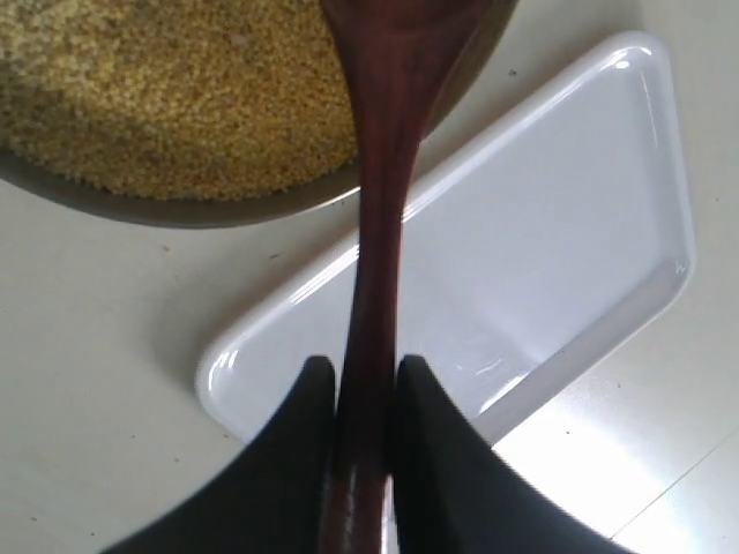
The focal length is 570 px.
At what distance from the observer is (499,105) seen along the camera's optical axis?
0.248 meters

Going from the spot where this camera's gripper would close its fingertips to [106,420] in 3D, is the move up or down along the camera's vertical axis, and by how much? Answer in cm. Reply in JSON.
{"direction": "down", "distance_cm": 3.8}

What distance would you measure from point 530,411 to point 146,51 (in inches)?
12.28

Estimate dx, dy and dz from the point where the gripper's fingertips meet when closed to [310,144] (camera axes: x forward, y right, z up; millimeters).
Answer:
(32, -15, 61)

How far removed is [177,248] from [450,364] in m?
0.166

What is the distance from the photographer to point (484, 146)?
0.247m

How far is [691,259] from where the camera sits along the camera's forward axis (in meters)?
0.350

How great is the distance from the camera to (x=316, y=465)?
0.083 metres

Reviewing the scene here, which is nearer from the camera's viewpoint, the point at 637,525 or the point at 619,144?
the point at 619,144

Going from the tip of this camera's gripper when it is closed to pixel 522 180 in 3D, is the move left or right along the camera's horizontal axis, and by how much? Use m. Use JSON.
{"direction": "right", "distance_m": 0.075}

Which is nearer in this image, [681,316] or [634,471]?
[681,316]

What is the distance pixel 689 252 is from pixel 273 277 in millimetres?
257

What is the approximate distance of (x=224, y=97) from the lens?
138 millimetres

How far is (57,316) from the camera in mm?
209

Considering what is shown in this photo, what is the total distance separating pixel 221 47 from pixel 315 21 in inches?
0.96

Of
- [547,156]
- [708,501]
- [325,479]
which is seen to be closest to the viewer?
[325,479]

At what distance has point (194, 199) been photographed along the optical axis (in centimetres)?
14.9

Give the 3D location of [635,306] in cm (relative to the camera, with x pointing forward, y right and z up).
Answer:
(36.1, 16.9, -3.4)

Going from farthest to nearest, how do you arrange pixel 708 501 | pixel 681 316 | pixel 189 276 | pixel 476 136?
pixel 708 501 > pixel 681 316 > pixel 476 136 > pixel 189 276

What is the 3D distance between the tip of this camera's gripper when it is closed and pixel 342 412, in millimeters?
16

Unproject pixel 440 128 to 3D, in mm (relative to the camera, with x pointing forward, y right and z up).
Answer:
(242, 31, 53)

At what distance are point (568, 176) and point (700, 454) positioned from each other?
385 millimetres

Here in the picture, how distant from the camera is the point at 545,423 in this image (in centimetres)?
38.6

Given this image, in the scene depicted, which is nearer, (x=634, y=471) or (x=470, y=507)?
(x=470, y=507)

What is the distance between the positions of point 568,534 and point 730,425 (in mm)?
568

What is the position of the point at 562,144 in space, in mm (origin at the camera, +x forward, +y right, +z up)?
(274, 93, 52)

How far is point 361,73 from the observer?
10.6cm
